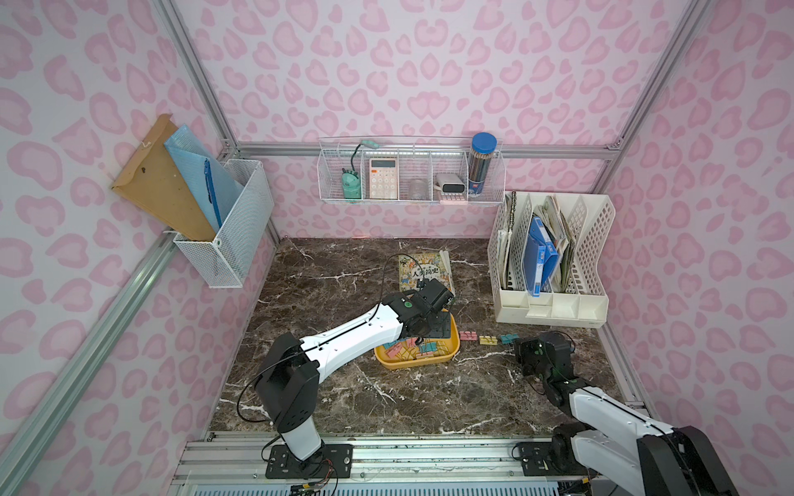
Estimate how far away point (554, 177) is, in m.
1.072
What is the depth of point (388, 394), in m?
0.852
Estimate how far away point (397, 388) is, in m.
0.862
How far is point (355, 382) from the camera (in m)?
0.874
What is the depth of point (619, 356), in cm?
94.5
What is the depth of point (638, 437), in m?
0.463
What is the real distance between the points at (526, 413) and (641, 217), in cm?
66.3
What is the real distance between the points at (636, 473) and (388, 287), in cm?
77.4
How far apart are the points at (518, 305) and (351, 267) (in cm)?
60.1
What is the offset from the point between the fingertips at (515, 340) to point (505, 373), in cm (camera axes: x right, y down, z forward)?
-3.6, 8.8, -2.1
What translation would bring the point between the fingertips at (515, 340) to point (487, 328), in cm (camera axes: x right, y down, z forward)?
-6.3, -2.1, 7.5
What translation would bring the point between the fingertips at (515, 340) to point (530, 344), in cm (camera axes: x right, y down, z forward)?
0.3, -1.7, -10.5
